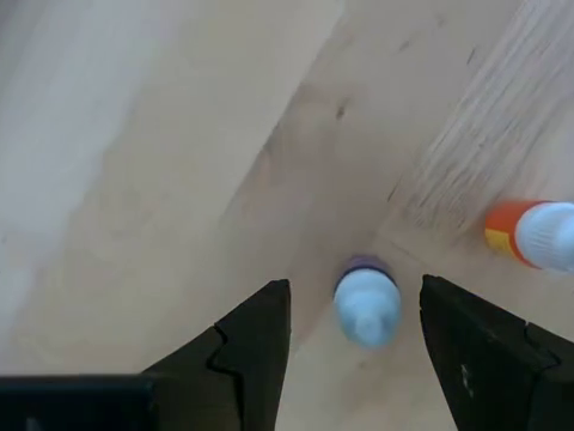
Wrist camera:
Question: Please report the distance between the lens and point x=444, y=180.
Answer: 12.2 centimetres

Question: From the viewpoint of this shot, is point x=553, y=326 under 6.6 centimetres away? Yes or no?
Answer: no

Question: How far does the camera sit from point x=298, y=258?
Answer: 13.2 centimetres

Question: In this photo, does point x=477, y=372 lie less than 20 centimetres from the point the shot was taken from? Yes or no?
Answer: yes

